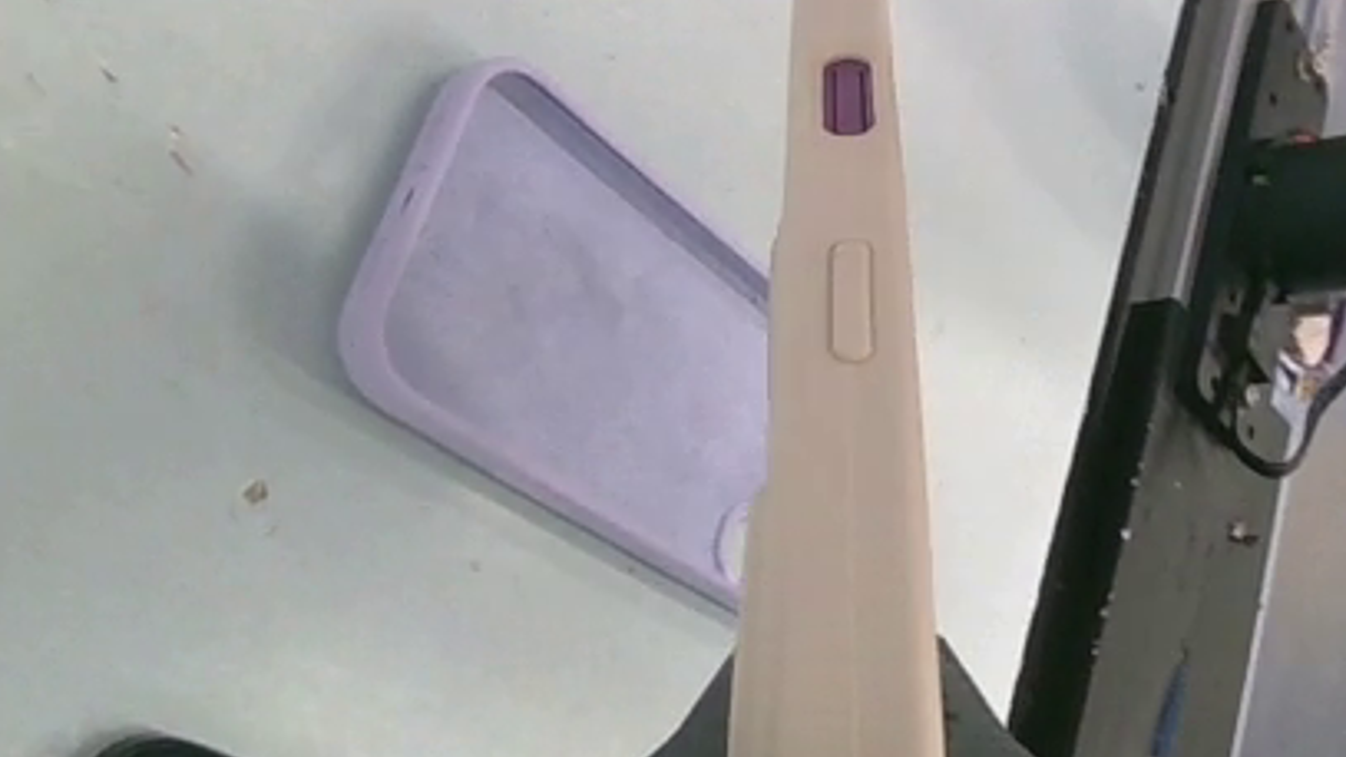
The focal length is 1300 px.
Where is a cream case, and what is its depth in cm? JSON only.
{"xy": [848, 375], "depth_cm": 10.6}
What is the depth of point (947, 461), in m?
0.384
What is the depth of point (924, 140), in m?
0.375
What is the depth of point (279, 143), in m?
0.226
